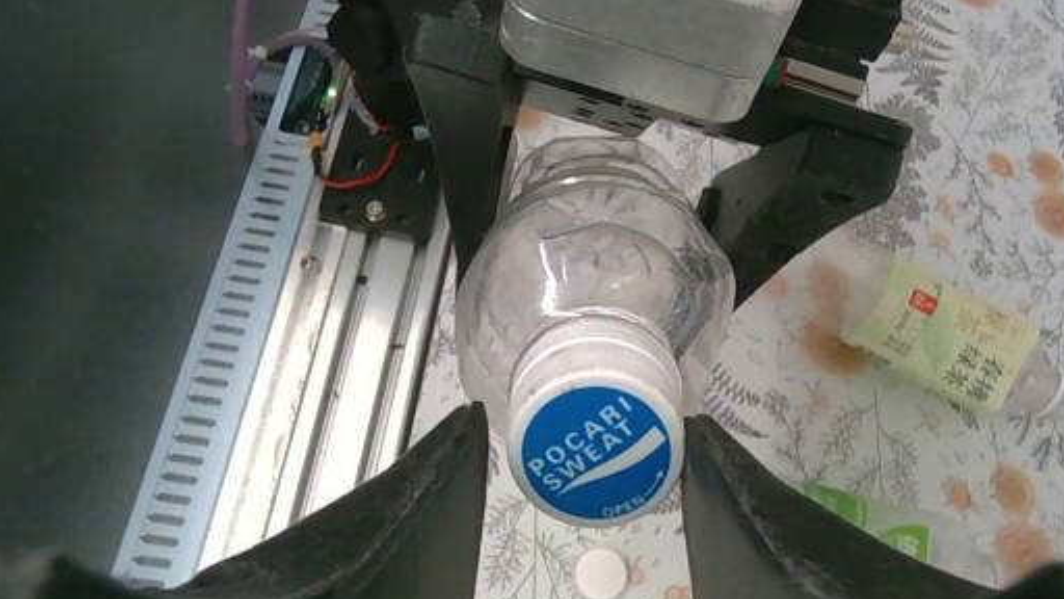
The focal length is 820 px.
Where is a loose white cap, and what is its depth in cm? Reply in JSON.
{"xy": [603, 573], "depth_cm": 44.6}
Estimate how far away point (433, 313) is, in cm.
50.3
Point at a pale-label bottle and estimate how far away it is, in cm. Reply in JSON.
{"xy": [942, 337], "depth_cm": 48.7}
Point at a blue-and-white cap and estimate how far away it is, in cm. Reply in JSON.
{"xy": [593, 421], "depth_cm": 13.1}
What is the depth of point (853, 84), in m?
0.182
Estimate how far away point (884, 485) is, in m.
0.501
